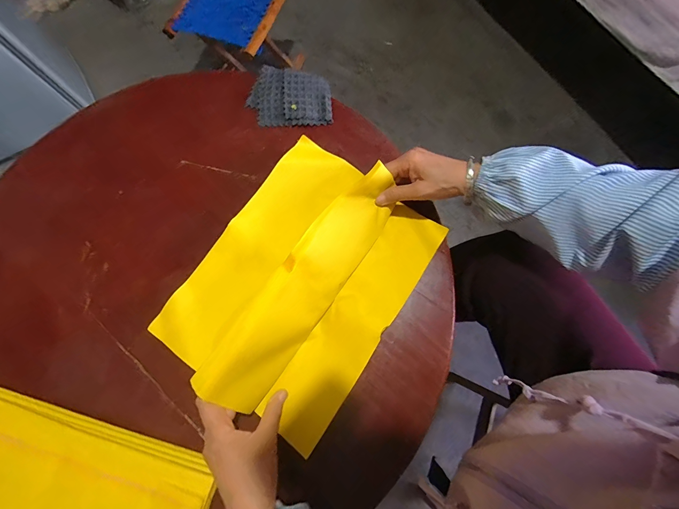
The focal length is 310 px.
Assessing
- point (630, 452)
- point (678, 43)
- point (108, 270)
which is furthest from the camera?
point (678, 43)

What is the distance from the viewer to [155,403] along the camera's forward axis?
0.423 m

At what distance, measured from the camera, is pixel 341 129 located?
516 mm

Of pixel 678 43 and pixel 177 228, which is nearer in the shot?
pixel 177 228

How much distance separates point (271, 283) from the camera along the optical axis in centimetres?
37.3

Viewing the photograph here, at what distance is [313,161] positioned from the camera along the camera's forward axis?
0.462 meters

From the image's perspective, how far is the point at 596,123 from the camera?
1118 millimetres

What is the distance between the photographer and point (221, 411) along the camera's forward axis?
1.109ft

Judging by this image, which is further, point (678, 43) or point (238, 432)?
point (678, 43)

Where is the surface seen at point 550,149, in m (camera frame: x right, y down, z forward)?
(0.245, -0.122, 0.358)

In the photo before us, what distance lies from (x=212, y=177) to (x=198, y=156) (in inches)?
1.93

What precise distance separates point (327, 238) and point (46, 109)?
1.195 meters

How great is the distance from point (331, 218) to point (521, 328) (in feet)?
1.041

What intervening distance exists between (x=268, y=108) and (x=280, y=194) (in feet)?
0.589

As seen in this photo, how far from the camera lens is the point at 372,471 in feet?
1.280

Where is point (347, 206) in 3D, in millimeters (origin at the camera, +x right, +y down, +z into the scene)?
(11, -65, 418)

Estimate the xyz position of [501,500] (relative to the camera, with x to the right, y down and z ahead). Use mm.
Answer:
(128, 194, 243)

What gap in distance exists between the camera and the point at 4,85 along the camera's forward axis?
91.1cm

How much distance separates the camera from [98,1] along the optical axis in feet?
4.415

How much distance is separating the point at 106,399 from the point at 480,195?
1.857 feet

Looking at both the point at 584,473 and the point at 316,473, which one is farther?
the point at 316,473

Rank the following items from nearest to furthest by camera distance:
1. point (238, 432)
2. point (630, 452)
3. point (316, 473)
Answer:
1. point (630, 452)
2. point (238, 432)
3. point (316, 473)

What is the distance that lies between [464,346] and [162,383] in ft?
2.616
